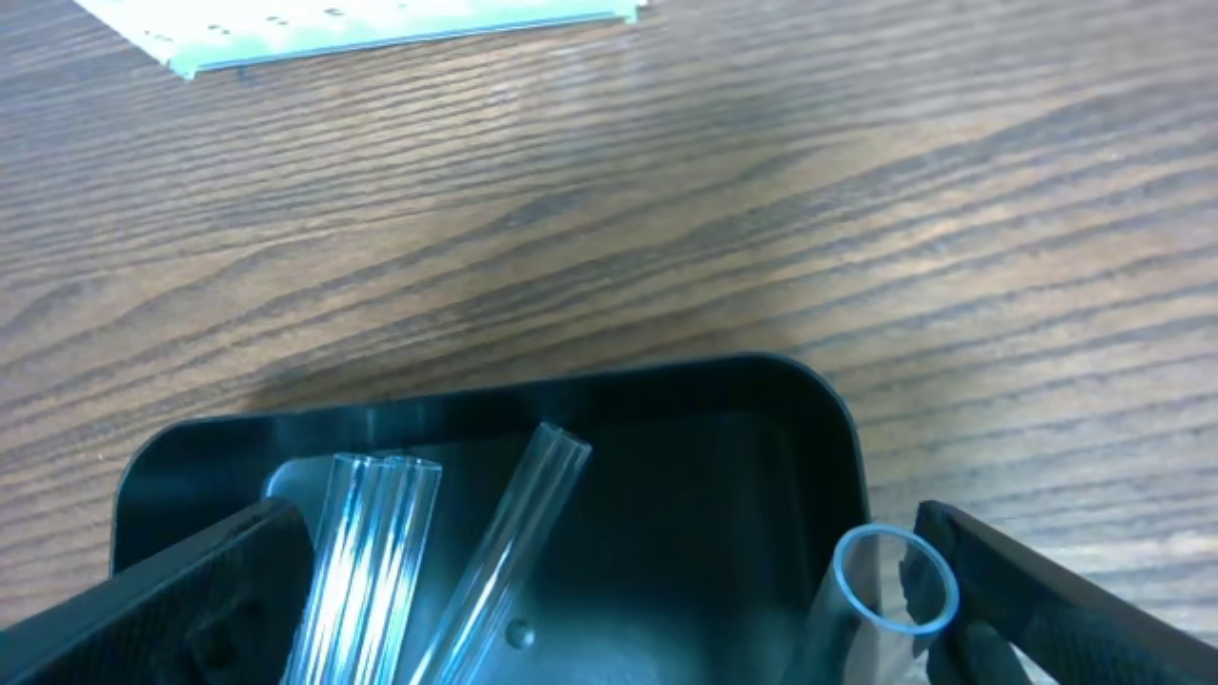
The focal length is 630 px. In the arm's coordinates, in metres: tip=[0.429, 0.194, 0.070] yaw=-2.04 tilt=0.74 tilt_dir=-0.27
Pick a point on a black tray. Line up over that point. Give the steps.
Black tray: at (628, 429)
Where the gripper would land: (658, 521)
Error right in the picture ~ -0.009 m
Error up in the picture ~ 0.026 m
Picture right, in the arm's axes = (cos(yaw), sin(yaw)) = (cos(-2.04), sin(-2.04)) = (-0.452, -0.892)
Picture up, in the arm's axes = (-sin(yaw), cos(yaw)) = (0.892, -0.452)
Move = error right * picture right + error up * picture up = -0.009 * (-0.452, -0.892) + 0.026 * (0.892, -0.452) = (0.027, -0.004) m
Goal = tip + move = (0.429, 0.194) + (0.027, -0.004) = (0.456, 0.190) m
Distance to move = sqrt(0.027**2 + (-0.004)**2) = 0.027 m
Already lined up (within 0.02 m)? 0.027 >= 0.02, so no
